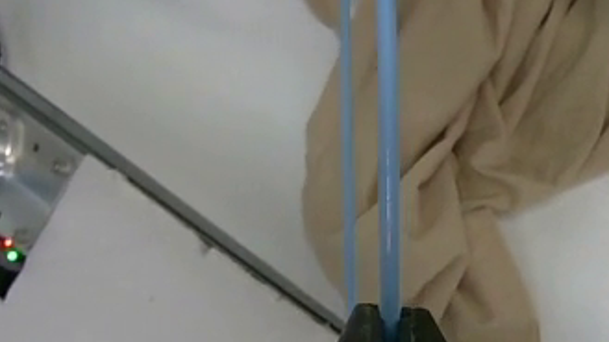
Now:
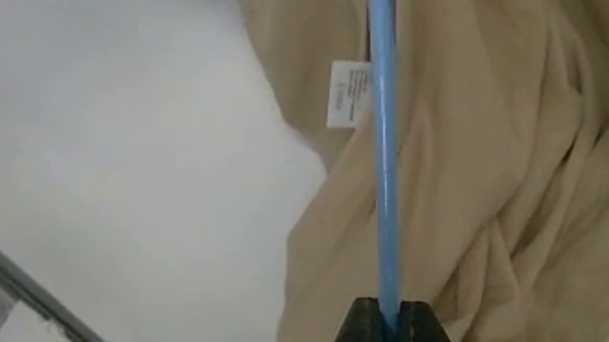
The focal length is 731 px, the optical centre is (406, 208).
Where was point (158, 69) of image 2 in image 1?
out of view
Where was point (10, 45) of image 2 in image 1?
out of view
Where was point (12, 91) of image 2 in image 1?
out of view
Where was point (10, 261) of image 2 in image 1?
[75, 122]
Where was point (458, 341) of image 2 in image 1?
[456, 167]
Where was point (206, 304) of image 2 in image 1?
[247, 152]
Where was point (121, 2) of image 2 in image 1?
out of view
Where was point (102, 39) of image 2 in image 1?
out of view
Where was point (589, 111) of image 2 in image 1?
out of view
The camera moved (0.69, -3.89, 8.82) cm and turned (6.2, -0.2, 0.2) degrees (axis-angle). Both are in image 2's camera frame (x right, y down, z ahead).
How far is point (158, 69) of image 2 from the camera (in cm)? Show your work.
Same point in image 1: out of view, so can't triangulate
Depth by eye ≈ 45.8 cm
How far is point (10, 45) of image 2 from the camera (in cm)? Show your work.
Same point in image 1: out of view, so can't triangulate
Depth by eye ≈ 49.8 cm
